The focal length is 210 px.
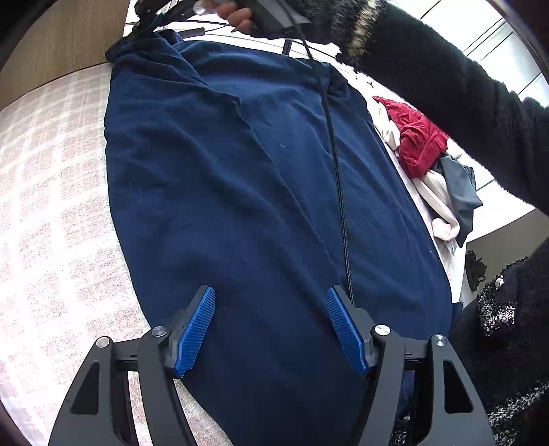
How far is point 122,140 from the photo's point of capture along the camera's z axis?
5.14 inches

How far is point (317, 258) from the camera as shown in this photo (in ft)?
0.556

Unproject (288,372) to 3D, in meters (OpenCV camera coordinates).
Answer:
(0.011, 0.101, 0.125)

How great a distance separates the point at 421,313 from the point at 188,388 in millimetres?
280

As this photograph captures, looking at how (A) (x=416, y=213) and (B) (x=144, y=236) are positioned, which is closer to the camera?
(B) (x=144, y=236)

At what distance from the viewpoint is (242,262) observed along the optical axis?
14.0cm

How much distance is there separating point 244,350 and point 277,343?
0.024 meters

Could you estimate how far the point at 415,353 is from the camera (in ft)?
0.201

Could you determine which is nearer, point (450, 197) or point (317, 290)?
point (317, 290)

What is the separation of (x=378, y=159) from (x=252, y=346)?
30.8 cm

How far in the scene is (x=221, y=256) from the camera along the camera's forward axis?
0.136 metres

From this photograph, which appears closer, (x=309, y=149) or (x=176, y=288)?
(x=176, y=288)

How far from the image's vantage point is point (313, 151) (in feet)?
0.734

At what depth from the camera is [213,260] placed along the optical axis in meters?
0.132

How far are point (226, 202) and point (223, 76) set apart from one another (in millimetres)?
189

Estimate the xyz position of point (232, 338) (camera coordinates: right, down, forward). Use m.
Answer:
(-0.026, 0.069, 0.121)

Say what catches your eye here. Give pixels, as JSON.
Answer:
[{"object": "pink checked mat", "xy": [51, 206]}]

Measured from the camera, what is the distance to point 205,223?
141mm
